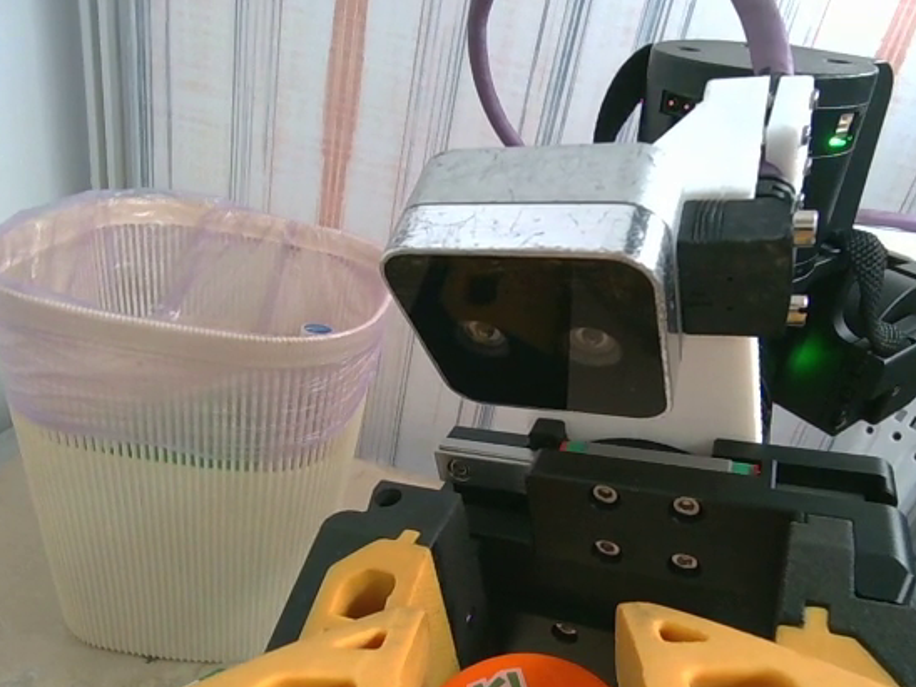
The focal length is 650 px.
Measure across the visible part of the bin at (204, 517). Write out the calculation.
Real span ≈ 38.5 cm
Edges: (186, 196), (186, 659)
Span in the image = 659 - 196 = 463 px
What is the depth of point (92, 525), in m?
0.44
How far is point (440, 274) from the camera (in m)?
0.10
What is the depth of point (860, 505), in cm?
11.5
